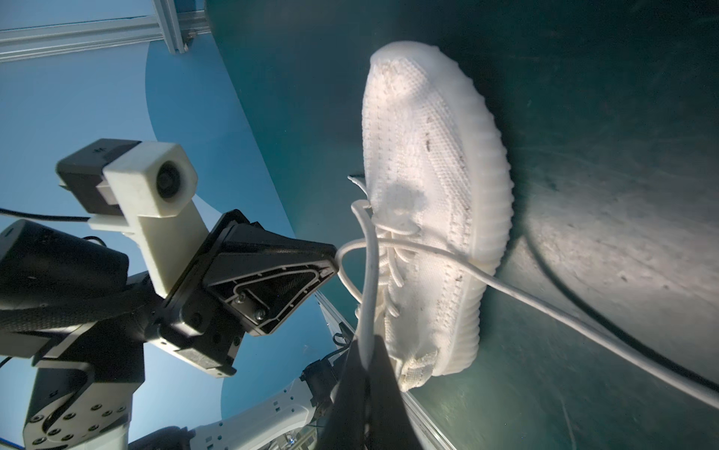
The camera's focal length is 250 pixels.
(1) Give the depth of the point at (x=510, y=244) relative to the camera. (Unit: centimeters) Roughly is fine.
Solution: Roughly 15cm.
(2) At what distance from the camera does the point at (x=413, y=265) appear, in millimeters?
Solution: I'd say 160mm.
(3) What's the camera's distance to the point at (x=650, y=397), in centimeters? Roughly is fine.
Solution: Somewhere near 12cm.
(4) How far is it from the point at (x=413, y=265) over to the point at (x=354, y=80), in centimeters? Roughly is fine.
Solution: roughly 14cm
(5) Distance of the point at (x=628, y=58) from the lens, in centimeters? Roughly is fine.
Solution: Approximately 8cm.
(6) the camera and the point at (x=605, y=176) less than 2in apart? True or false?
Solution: false
